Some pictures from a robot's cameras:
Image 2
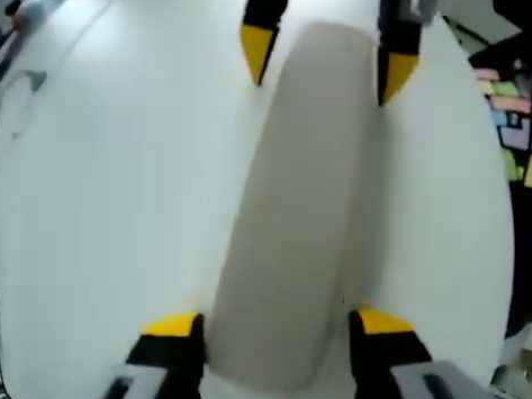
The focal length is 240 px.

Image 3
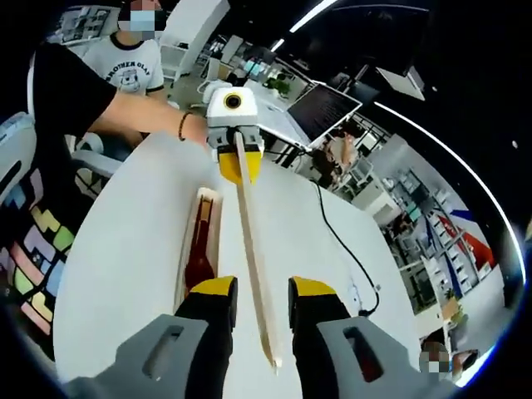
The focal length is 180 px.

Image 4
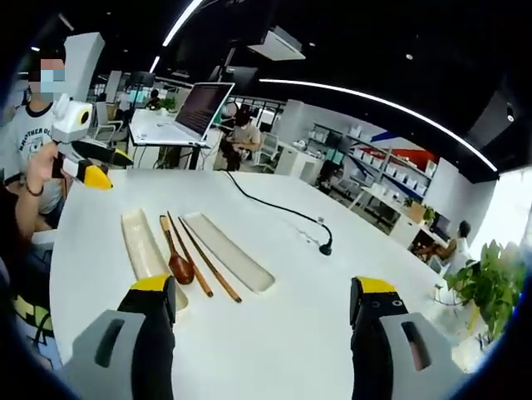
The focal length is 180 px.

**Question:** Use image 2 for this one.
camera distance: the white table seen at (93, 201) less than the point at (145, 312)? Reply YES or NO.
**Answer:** NO

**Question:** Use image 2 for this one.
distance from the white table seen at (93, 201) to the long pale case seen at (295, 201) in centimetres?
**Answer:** Just about 14.6 centimeters.

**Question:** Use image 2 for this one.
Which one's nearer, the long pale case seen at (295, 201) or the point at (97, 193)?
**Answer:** The long pale case seen at (295, 201) sits closer.

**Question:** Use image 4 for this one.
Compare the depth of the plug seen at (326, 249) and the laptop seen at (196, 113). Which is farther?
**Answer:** The laptop is the more distant one.

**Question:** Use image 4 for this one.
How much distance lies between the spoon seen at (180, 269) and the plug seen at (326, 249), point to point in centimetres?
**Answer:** 35.4 centimeters or so.

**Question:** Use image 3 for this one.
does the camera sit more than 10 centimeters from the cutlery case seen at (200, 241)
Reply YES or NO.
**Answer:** YES

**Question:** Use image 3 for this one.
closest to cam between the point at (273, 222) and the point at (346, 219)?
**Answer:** The point at (273, 222) is nearer the lens.

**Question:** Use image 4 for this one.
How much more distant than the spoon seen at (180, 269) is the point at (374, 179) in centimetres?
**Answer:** 374.1 centimeters farther.

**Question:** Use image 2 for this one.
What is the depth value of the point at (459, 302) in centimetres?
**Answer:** Estimated at 10.8 centimeters.

